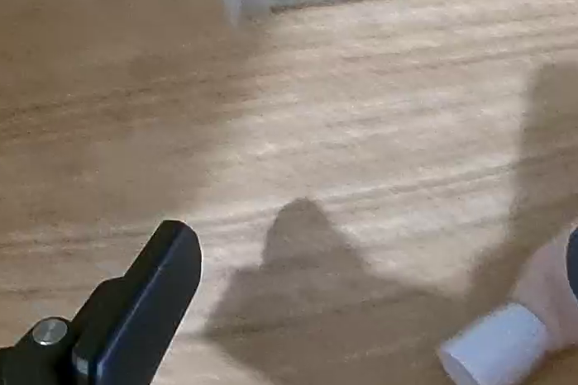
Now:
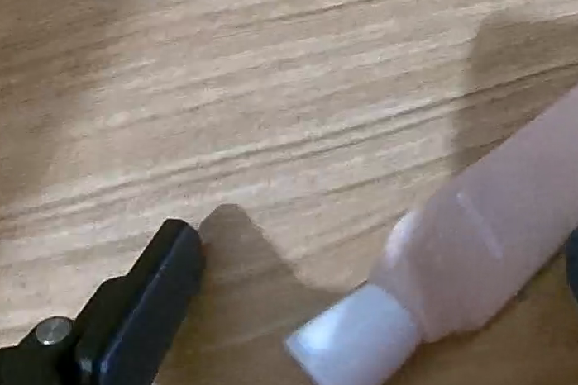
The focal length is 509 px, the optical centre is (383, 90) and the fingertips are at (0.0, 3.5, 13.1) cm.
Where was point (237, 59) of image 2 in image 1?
[380, 103]
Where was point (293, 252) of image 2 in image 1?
[438, 275]
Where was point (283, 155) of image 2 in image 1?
[425, 192]
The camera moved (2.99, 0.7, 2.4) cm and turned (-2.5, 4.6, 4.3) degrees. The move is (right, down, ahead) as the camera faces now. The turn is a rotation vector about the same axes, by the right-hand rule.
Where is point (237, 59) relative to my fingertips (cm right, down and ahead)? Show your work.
In image 1: (380, 103)
Lens distortion: small
Corrected for the turn = (380, 103) rotated by (2.5, -4.6, -4.3) degrees = (339, 83)
Disparity in x = 339 - 237 = 102 px
Pixels from centre = 339 - 383 = -44 px
Depth = (focal length · move right - pixels from centre · move ahead) / disparity = (509 · 2.99 - (-44) · 2.4) / 102 = (1521.91 - (-105.6)) / 102 = 1627.51 / 102 = 16.0 cm
Right of the camera = (x - centre x) · depth / focal length = (237 - 383) · 16.0 / 509 = -4.6 cm
Down from the camera = (y - centre y) · depth / focal length = (59 - 90) · 16.0 / 509 = -1.0 cm
Offset = (right, down, depth) - fingertips = (-4.6, -1.0, 16.0) - (0.0, 3.5, 13.1) = (-4.6, -4.5, 2.9) cm
Would the fingertips close on that exact spot? no
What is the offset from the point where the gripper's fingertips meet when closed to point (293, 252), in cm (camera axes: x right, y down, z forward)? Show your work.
In image 1: (438, 275)
Lens distortion: small
Corrected for the turn = (438, 275) rotated by (2.5, -4.6, -4.3) degrees = (409, 246)
Disparity in x = 409 - 293 = 116 px
Pixels from centre = 409 - 383 = 26 px
Depth = (focal length · move right - pixels from centre · move ahead) / disparity = (509 · 2.99 - 26 · 2.4) / 116 = (1521.91 - 62.4) / 116 = 1459.51 / 116 = 12.6 cm
Right of the camera ≈ -2.4 cm
Down from the camera ≈ 4.2 cm
Offset = (right, down, depth) - fingertips = (-2.4, 4.2, 12.6) - (0.0, 3.5, 13.1) = (-2.4, 0.7, -0.5) cm
Would the fingertips close on that exact spot? maybe
